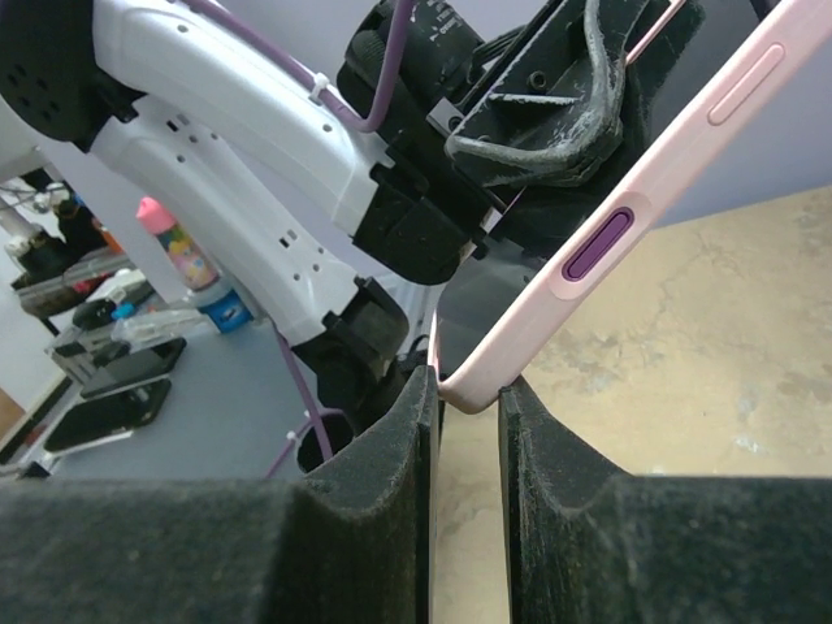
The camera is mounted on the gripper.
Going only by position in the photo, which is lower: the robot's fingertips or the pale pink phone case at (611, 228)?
the robot's fingertips
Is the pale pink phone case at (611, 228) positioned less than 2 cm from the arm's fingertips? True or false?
false
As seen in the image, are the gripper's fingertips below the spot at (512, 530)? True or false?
false
